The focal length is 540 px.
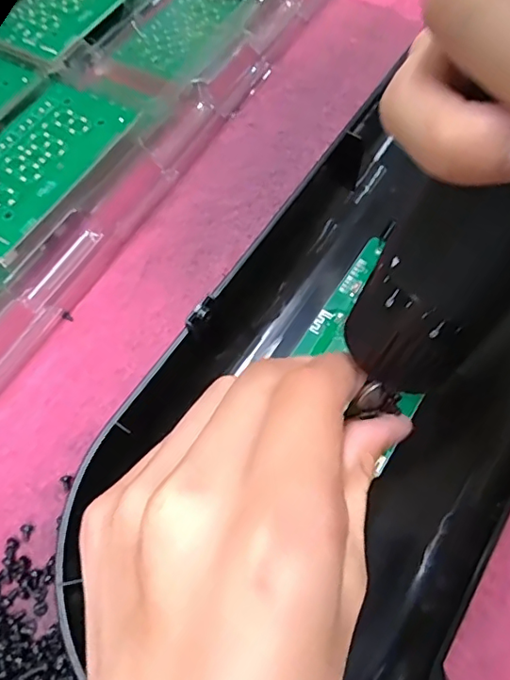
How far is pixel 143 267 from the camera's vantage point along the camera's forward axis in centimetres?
28.3

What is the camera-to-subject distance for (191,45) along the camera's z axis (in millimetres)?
332

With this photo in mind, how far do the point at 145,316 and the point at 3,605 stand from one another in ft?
0.437

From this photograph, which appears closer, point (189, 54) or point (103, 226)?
point (103, 226)

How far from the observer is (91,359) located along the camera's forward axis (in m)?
0.263

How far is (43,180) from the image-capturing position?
0.275 m

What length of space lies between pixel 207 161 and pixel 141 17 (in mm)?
119

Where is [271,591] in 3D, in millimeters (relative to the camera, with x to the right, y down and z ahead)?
(3, 50, 109)

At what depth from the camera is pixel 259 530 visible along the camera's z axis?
0.368 feet

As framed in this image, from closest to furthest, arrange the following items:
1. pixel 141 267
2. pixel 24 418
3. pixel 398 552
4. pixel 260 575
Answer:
pixel 260 575 < pixel 398 552 < pixel 24 418 < pixel 141 267

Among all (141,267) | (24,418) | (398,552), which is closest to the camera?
(398,552)

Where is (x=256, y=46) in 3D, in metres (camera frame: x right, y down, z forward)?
(0.001, -0.174, 0.316)

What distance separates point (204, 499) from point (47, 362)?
6.63 inches

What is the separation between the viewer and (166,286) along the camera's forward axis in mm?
277

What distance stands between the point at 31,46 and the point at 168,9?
0.091m

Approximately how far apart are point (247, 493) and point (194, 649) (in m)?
0.034

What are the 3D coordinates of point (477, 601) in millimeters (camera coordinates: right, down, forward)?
(88, 103, 214)

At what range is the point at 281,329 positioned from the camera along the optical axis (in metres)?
0.258

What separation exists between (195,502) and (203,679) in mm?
37

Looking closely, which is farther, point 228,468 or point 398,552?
point 398,552

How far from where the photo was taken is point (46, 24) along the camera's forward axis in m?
0.327

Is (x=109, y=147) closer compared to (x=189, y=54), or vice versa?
(x=109, y=147)

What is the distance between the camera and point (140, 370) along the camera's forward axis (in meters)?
0.260
